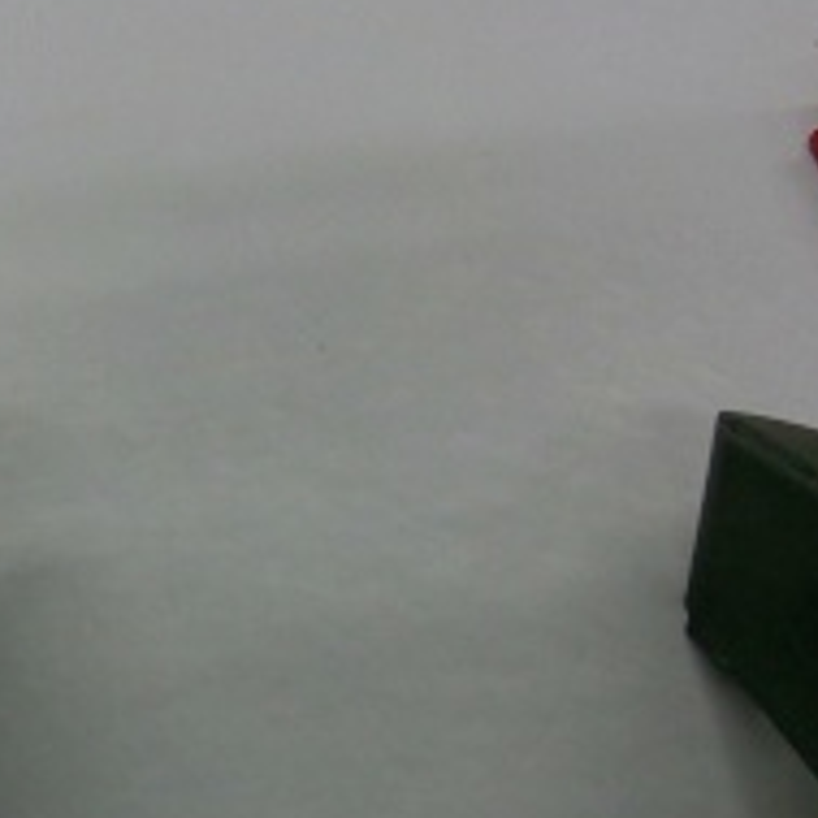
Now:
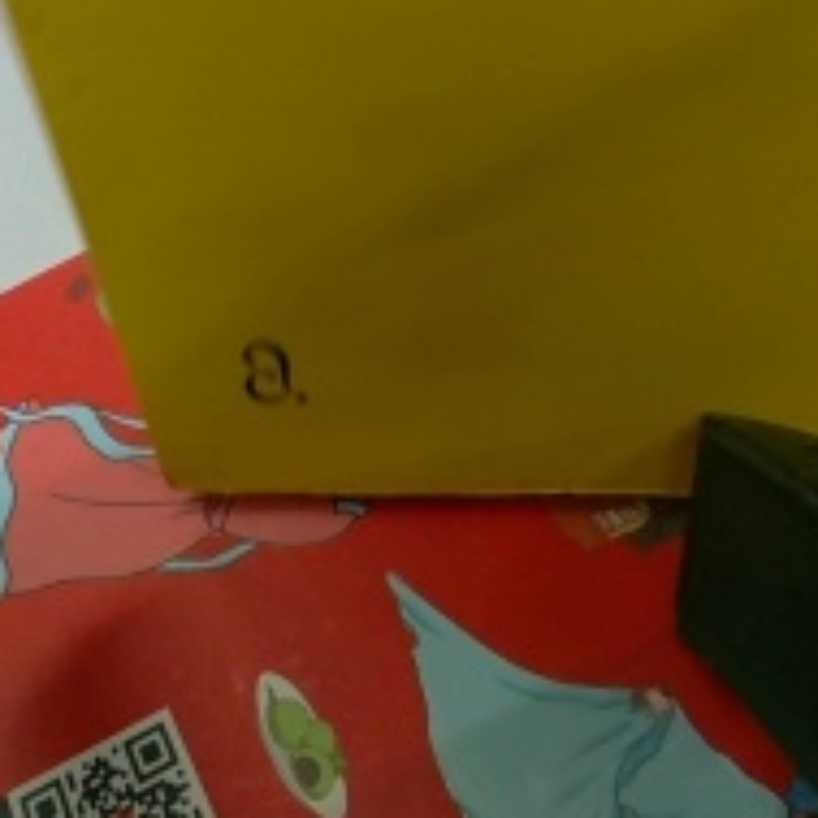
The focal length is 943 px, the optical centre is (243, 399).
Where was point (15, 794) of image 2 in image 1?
out of view
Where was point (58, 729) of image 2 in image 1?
out of view
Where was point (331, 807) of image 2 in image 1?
out of view
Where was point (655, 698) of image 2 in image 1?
out of view
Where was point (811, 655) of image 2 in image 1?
on the gripper
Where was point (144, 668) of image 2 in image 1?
out of view
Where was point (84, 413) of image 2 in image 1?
out of view
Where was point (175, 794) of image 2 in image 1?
out of view
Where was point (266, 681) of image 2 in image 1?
out of view
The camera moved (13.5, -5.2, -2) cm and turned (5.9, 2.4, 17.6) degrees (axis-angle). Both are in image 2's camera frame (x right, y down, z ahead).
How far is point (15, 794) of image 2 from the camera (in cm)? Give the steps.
Match in image 1: out of view, so can't triangulate
Depth by eye: about 10.6 cm
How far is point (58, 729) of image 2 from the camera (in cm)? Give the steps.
Match in image 1: out of view, so can't triangulate
Depth by eye: about 10.9 cm
